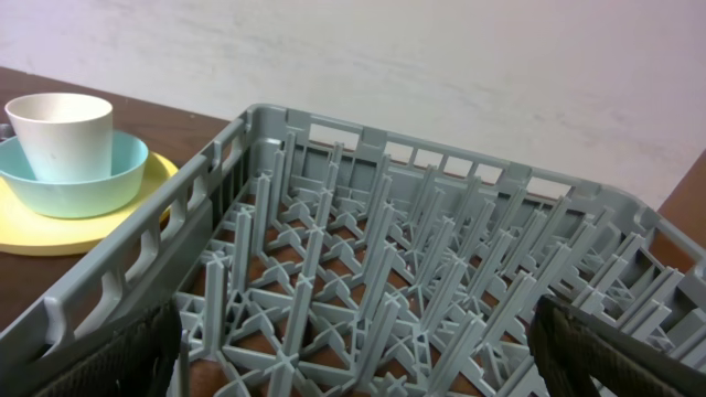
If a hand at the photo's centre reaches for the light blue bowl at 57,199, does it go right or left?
left

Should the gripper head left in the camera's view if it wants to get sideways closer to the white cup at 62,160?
yes

